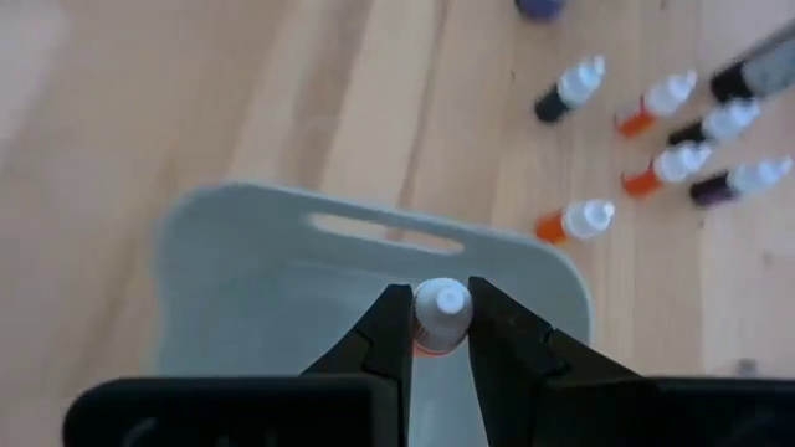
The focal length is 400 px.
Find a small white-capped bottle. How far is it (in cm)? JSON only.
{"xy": [658, 104], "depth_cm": 22.7}
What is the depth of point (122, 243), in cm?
17.0
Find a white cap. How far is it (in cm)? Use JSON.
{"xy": [589, 215], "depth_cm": 18.5}
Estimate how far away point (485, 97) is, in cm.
23.0
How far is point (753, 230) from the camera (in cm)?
25.0
